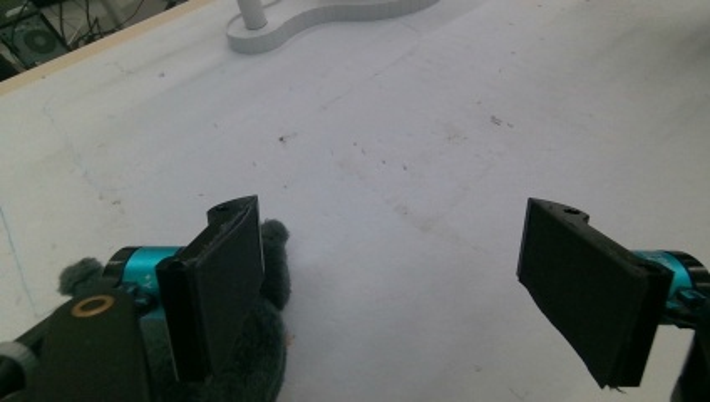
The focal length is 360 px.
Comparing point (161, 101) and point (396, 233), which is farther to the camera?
point (161, 101)

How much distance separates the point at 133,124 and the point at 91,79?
0.10 metres

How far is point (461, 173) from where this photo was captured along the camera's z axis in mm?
218

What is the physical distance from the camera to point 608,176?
20.6 cm

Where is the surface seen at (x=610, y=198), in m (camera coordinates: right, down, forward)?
(0.140, -0.002, 0.198)

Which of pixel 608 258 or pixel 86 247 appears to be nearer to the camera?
pixel 608 258

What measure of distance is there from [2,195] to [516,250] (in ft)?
1.08

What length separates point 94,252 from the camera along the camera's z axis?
0.21 meters

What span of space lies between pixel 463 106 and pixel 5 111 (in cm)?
37.9

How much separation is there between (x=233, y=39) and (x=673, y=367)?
0.36m

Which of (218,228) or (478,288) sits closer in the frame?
(218,228)

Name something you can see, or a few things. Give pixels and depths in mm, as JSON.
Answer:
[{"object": "grey-green fuzzy tuft", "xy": [268, 319], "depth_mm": 141}]

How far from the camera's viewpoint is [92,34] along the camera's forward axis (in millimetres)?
1631

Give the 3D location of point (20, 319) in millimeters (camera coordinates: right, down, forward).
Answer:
(-175, 62, 189)

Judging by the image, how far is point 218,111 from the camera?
27.9 cm

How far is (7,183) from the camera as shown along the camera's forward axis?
0.834 feet

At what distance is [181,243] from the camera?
0.681ft

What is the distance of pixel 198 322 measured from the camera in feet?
0.23
